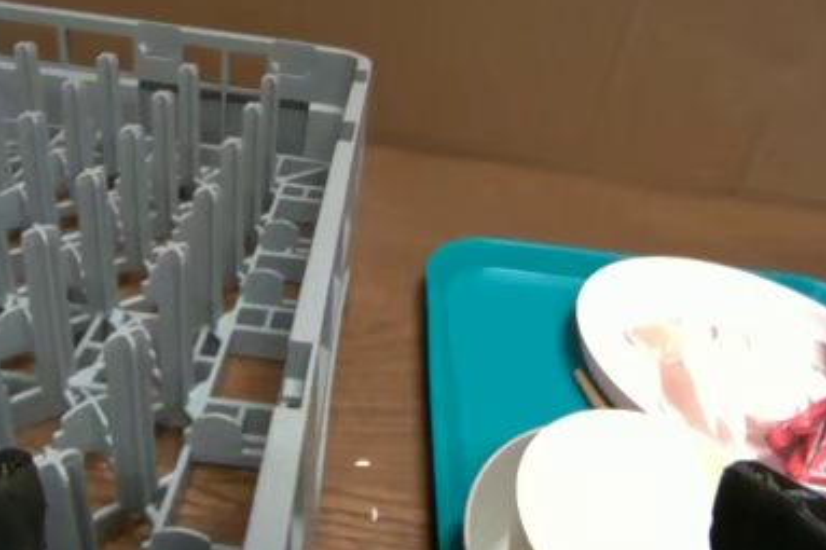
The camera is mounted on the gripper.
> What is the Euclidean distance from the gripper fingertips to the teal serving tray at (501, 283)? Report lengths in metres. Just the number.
0.362
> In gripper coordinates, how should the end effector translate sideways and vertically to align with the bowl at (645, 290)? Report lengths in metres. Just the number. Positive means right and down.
[0.162, 0.144]
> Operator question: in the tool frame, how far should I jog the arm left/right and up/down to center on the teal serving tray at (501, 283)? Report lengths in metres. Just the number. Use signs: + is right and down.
[0.076, 0.150]
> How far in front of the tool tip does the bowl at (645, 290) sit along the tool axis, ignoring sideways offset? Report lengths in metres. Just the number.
0.303
